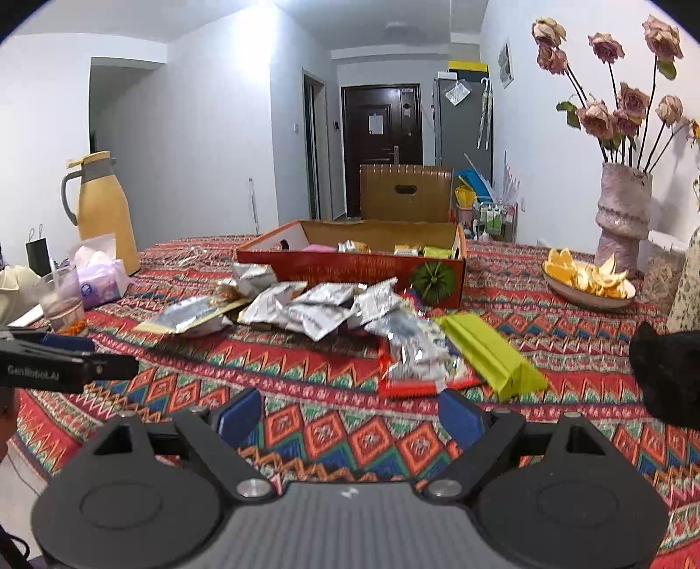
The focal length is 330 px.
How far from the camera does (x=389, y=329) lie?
299 mm

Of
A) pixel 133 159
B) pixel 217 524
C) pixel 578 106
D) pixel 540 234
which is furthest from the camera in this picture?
pixel 133 159

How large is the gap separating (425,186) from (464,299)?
3.135 ft

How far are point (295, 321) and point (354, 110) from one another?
4.836m

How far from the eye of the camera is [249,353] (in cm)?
33.4

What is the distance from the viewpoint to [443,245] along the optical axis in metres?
0.579

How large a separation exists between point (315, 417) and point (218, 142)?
3.212 meters

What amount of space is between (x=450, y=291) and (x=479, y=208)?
5.881 feet

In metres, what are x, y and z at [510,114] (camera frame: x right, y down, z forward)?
(1.111, -1.417, 1.756)

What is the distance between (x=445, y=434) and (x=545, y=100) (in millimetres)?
1619

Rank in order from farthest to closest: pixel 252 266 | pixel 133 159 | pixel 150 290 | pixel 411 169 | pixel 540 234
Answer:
pixel 133 159
pixel 540 234
pixel 411 169
pixel 150 290
pixel 252 266

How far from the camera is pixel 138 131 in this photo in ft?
8.918

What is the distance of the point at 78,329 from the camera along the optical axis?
370mm

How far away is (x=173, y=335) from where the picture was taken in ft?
1.219

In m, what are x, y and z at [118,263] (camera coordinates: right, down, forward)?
(-0.459, -0.104, 0.515)

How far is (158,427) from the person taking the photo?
0.080 meters

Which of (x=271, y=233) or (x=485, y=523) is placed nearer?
(x=485, y=523)

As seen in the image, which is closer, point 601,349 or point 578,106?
point 601,349

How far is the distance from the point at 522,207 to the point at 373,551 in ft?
6.717

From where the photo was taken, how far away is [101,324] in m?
0.407

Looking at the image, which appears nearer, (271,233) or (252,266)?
(252,266)

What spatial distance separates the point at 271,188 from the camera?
9.060 feet

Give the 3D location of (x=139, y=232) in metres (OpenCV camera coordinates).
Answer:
(-2.628, -1.040, 3.328)
